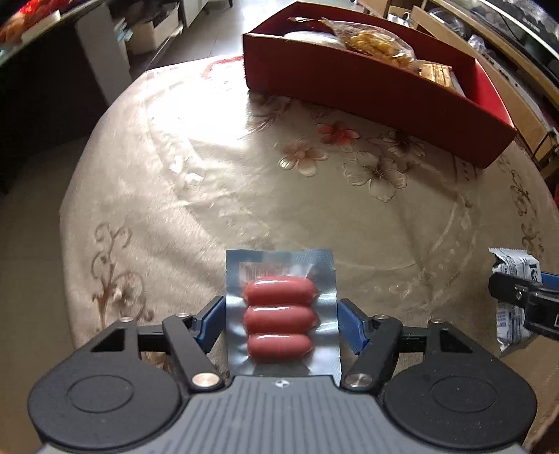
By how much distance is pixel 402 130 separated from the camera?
8.76 inches

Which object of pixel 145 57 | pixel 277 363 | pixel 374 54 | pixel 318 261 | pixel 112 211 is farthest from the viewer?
pixel 145 57

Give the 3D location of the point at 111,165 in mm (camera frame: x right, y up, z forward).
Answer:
(-158, 71, 196)

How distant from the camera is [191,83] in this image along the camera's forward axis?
0.794ft

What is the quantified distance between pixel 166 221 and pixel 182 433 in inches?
6.36

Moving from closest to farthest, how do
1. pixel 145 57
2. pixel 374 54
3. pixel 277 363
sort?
pixel 277 363
pixel 374 54
pixel 145 57

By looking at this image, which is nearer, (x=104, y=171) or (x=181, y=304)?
(x=181, y=304)

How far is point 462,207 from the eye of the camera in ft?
0.64

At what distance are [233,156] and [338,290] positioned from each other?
0.13 m

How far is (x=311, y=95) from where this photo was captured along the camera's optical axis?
22.4 cm

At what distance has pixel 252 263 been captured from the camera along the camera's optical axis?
0.498ft

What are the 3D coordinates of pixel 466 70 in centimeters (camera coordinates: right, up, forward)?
(26.6, 25.0, 24.0)

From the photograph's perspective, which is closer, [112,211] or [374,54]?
[112,211]

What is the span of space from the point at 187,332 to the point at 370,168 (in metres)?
0.19

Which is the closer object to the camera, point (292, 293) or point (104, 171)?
point (292, 293)

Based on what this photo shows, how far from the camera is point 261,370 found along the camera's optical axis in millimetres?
129

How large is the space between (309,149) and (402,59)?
0.470 feet

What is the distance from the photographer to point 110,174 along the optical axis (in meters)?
0.19

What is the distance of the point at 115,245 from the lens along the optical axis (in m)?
0.17

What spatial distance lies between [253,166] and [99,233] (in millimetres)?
138

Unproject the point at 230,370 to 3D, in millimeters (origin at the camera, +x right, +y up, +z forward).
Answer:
(-29, -71, 130)

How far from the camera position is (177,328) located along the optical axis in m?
0.09

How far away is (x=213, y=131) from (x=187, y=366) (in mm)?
203
